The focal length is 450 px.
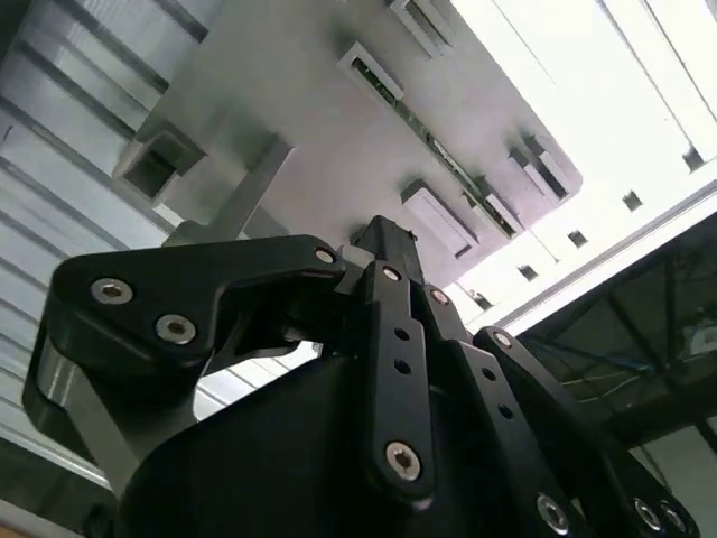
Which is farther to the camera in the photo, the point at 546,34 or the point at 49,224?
the point at 49,224

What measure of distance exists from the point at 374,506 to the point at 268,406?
2.3 cm

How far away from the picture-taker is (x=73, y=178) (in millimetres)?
295

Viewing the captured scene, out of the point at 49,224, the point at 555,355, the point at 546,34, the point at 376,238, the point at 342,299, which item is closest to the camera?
the point at 342,299

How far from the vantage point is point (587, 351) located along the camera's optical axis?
4.331ft

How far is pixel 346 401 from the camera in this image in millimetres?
82

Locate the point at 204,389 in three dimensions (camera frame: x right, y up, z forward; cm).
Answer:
(-13.7, -11.2, 39.9)

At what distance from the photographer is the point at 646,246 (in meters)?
0.300

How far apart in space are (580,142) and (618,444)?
0.221m

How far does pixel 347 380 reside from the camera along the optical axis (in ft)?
0.286

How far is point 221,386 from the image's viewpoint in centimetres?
39.5

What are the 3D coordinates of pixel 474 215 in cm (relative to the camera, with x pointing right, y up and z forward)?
(7.6, 3.2, 28.6)

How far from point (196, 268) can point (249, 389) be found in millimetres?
333

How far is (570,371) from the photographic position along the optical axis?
137.2 centimetres

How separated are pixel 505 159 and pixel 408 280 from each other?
6.75 inches

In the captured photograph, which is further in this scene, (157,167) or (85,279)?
(157,167)

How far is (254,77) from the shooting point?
0.822ft

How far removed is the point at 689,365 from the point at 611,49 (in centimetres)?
146.7

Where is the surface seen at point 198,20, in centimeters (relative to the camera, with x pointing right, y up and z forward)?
(-8.7, 13.4, 24.1)

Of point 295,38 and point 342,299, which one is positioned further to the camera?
point 295,38

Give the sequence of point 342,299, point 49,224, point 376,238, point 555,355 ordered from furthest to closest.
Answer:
point 555,355
point 49,224
point 376,238
point 342,299

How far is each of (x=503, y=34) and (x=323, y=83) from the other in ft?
0.335

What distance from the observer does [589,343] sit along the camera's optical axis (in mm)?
1303
